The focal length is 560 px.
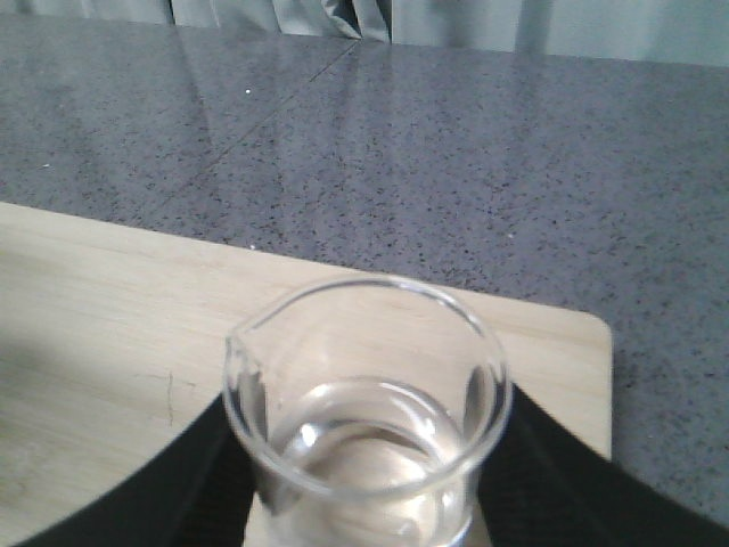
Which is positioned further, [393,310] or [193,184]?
[193,184]

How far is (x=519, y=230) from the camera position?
0.860 ft

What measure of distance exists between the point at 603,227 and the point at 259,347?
0.675 feet

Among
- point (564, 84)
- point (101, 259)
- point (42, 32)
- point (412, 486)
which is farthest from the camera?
point (42, 32)

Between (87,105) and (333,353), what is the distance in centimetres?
37.0

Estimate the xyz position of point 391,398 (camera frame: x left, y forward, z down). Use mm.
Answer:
(-5, 118, 29)

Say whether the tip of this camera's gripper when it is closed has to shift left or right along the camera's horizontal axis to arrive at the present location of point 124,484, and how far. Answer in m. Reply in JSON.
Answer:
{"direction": "left", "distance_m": 0.034}

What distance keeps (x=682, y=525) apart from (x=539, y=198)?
0.772 feet

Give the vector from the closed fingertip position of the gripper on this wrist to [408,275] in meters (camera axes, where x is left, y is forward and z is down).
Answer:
(-0.016, 0.122, -0.026)

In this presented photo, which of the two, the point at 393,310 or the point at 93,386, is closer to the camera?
the point at 393,310

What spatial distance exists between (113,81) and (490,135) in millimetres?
297

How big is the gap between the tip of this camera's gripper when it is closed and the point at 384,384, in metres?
0.006

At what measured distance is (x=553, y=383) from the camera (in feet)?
0.544

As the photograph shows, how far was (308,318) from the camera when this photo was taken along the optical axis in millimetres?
110

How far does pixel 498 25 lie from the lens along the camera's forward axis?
1.546ft

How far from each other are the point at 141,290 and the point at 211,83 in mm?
268

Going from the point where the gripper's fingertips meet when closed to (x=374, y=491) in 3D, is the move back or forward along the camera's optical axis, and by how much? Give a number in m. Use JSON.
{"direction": "back", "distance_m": 0.026}

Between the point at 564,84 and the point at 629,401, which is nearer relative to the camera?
the point at 629,401

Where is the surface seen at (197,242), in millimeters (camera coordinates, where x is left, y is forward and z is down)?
(70, 229, -8)

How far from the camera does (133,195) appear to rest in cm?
30.0

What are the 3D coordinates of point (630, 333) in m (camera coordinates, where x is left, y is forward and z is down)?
(-0.096, 0.207, 0.026)

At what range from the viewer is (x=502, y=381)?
0.106 m

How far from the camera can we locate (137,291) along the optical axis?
20.6 cm

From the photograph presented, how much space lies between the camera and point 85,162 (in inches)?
13.09

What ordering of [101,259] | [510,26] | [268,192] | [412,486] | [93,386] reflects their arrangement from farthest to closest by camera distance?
[510,26] > [268,192] > [101,259] > [93,386] > [412,486]

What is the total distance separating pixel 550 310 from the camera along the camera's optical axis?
7.48 inches

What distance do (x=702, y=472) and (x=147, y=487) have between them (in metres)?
0.156
